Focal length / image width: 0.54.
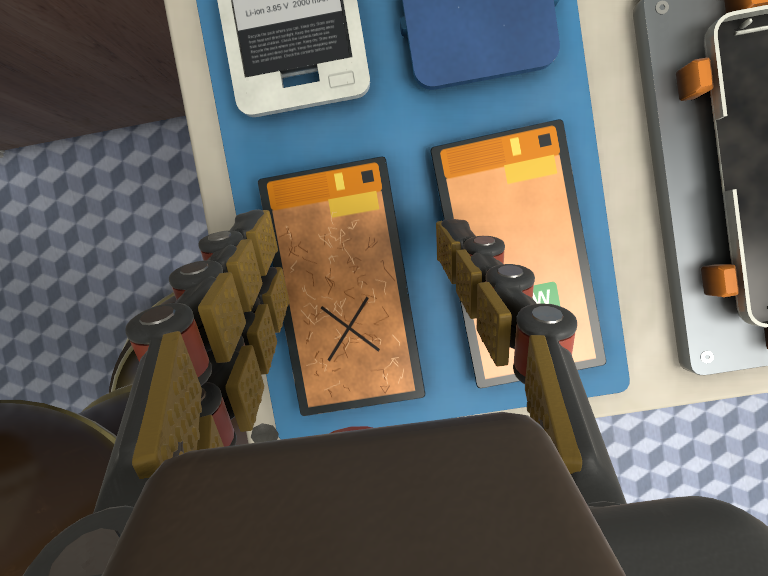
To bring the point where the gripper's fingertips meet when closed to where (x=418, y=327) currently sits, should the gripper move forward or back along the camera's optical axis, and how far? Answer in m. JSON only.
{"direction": "forward", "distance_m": 0.048}

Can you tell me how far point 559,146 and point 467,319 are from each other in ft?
0.30

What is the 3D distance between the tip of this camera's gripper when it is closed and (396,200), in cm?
5.9

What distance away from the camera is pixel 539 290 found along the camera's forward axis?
20.4 centimetres

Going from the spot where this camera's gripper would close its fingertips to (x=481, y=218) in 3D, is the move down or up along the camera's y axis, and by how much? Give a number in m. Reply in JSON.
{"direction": "up", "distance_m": 0.025}

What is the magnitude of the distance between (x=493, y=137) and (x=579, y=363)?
0.383 feet

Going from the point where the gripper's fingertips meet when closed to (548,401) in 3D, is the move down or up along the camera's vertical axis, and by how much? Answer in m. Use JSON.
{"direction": "down", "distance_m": 0.031}

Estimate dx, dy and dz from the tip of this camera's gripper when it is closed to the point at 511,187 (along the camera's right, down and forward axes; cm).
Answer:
(7.0, -4.0, 3.3)

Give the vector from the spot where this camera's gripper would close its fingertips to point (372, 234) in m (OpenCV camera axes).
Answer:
(0.004, -0.018, 0.037)

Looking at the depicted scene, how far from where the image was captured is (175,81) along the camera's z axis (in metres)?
0.88

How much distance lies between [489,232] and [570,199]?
0.135 feet

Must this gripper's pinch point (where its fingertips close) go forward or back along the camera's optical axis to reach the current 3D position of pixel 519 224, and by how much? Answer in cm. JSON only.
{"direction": "forward", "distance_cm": 3.4}

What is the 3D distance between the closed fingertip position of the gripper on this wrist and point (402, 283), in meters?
0.04

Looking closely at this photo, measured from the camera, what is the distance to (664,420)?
41.87 inches

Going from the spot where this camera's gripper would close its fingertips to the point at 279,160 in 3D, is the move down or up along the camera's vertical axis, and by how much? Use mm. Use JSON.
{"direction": "up", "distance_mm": 56}

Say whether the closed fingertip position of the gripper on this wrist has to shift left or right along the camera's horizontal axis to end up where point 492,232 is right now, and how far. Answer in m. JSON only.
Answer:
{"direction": "right", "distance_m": 0.062}

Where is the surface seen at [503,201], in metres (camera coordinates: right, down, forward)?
(0.057, -0.041, 0.202)

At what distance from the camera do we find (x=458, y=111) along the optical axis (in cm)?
20.9

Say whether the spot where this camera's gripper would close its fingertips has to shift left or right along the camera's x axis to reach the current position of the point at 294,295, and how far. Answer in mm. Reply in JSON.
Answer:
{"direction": "left", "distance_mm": 35}

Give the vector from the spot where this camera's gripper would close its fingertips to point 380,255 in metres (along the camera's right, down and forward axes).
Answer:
(0.008, -0.008, 0.038)
